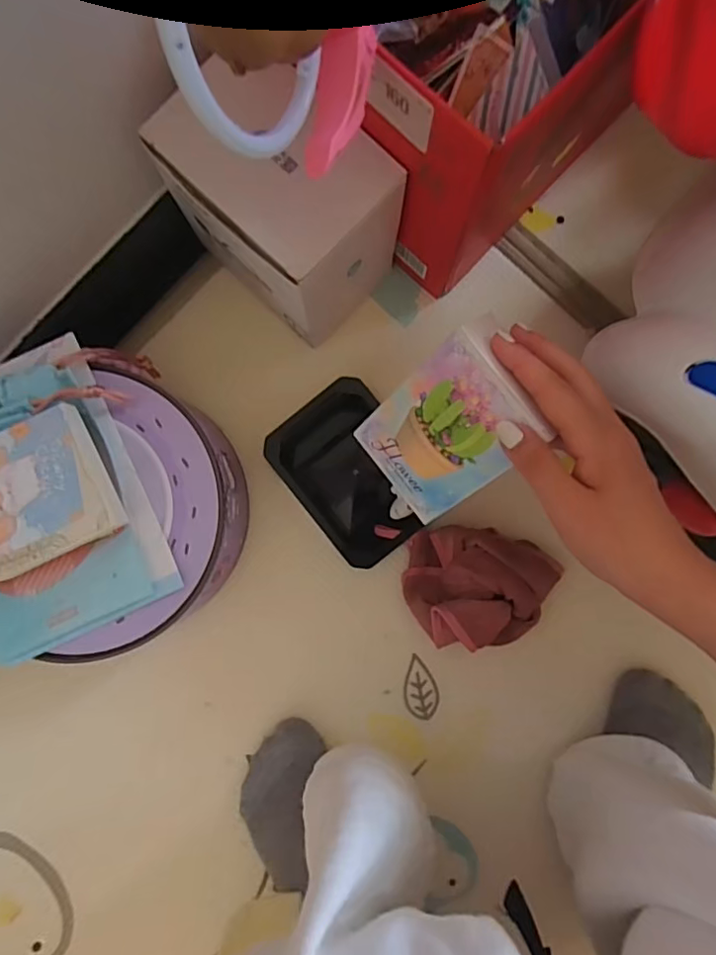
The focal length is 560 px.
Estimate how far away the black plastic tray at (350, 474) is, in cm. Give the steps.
Edge pixels: (302, 407), (408, 540)
Real span: about 13.9 cm
Span in the image = sqrt((408 - 302)^2 + (540 - 407)^2) = 170 px
Distance = focal length * real span / span in the image = 560 * 13.9 / 170 = 45.8 cm
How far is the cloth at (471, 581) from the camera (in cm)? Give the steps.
Edge pixels: (401, 576), (562, 576)
Real span: about 12.8 cm
Span in the image = 562 - 401 = 161 px
Distance = focal length * real span / span in the image = 560 * 12.8 / 161 = 44.5 cm
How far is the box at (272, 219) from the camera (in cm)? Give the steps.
Edge pixels: (175, 93), (378, 285)
Real span: about 20.6 cm
Span in the image = sqrt((378 - 175)^2 + (285 - 93)^2) = 279 px
Distance = focal length * real span / span in the image = 560 * 20.6 / 279 = 41.3 cm
